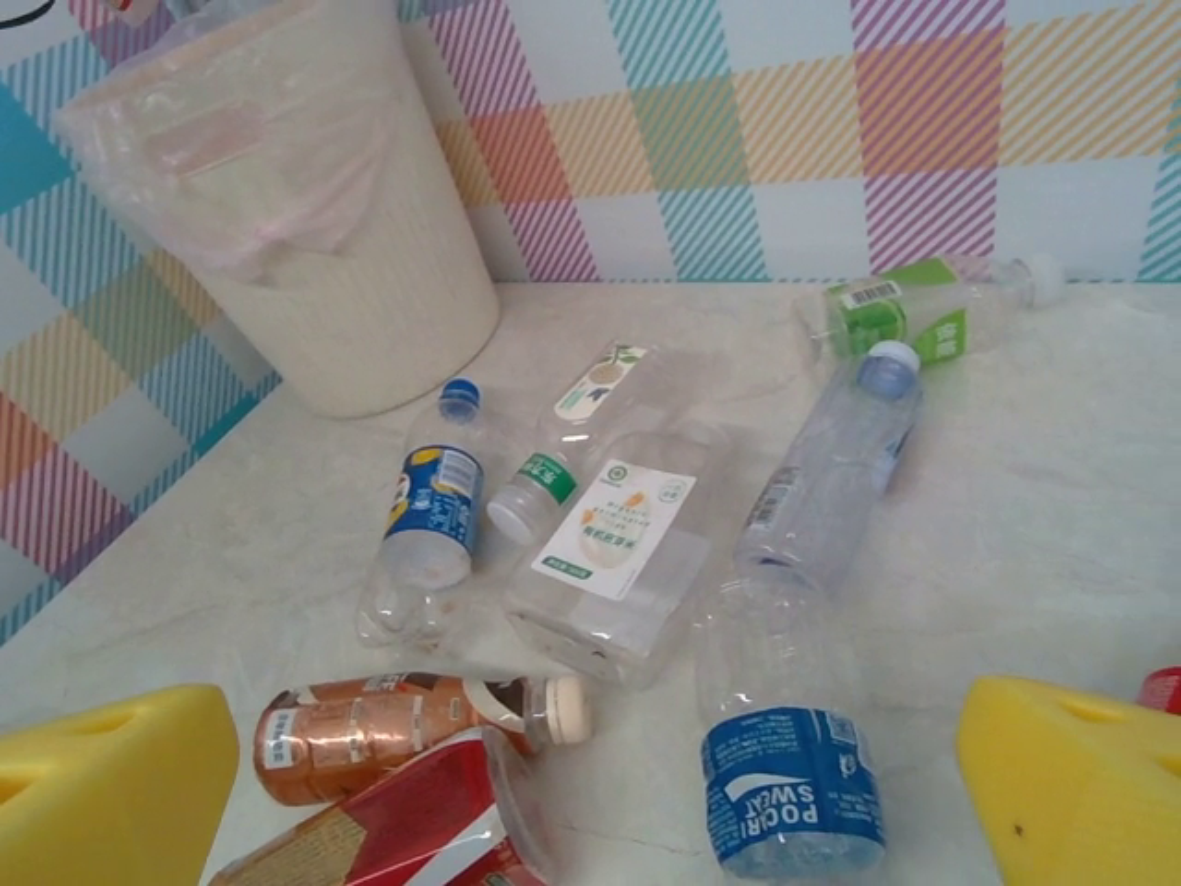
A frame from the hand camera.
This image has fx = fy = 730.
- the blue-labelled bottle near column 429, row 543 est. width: 54 millimeters
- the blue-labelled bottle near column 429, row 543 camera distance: 438 millimeters
